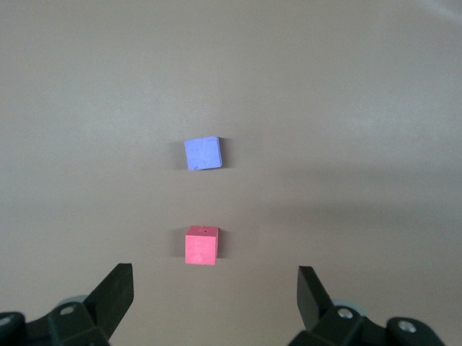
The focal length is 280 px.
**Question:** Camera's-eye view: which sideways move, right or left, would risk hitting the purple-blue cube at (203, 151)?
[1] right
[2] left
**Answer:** [2] left

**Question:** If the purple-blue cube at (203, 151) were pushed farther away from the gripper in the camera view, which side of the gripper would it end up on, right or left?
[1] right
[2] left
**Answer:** [2] left

